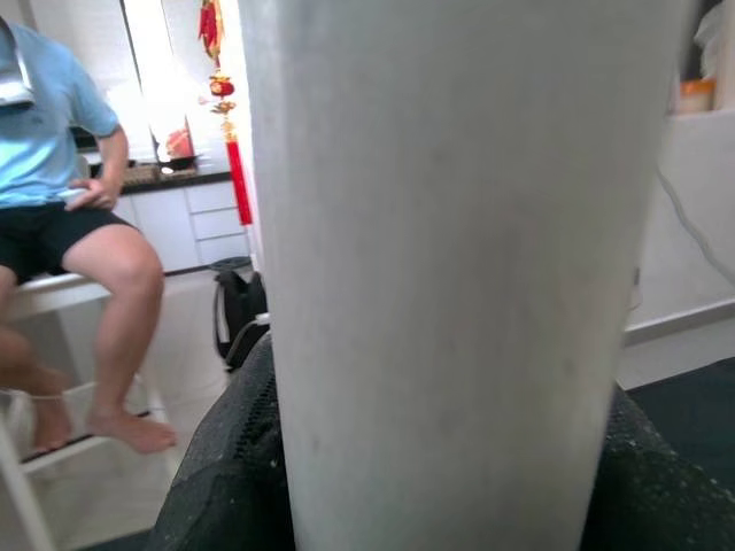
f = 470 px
| closest to lens, the seated person @ x=69, y=207 or the surface at x=380, y=313 | the surface at x=380, y=313 |
| closest to lens, the surface at x=52, y=448 or the surface at x=566, y=311 | the surface at x=566, y=311 |
| closest to lens, the surface at x=573, y=266 or the surface at x=130, y=297 | the surface at x=573, y=266 |
| closest to lens, the surface at x=144, y=250 or the surface at x=427, y=363 | the surface at x=427, y=363 |
| straight-line distance the seated person @ x=69, y=207 to the surface at x=566, y=311 | 1.237 metres |
| 3D dist the surface at x=130, y=297 to the surface at x=144, y=250 | 0.107 metres |
| the surface at x=380, y=313 ↔ the surface at x=52, y=448 distance | 1.310 metres |
